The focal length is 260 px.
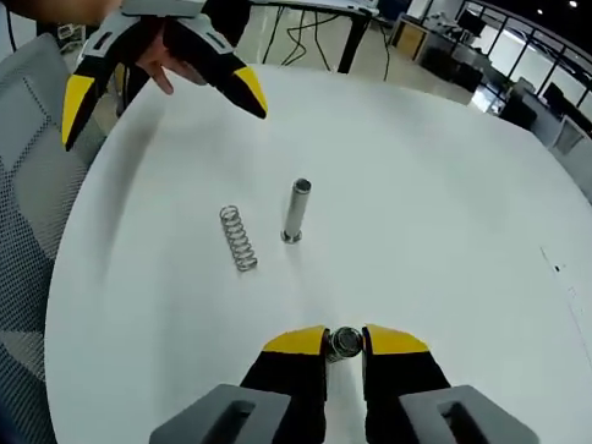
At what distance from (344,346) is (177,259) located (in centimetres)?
13.2

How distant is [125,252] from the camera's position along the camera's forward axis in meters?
0.173

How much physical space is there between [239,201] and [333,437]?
19.3 centimetres

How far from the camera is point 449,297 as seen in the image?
186 mm

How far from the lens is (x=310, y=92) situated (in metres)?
0.387

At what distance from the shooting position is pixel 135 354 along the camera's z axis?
0.129 metres

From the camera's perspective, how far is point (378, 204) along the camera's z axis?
0.799 feet

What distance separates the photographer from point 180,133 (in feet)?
0.890

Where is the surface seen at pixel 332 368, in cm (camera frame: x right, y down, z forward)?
(2.0, 9.3, 14.5)

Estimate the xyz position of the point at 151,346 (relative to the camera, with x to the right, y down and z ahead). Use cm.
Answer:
(-9.8, 7.9, 13.5)

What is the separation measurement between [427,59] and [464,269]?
506.9cm

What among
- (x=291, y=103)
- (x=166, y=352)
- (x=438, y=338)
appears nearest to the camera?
(x=166, y=352)

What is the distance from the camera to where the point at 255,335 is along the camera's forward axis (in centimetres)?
15.3

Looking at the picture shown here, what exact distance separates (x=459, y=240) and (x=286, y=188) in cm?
18.4

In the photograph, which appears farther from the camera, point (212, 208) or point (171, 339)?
point (212, 208)

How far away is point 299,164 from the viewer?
0.865 feet

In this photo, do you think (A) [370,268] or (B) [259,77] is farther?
(B) [259,77]
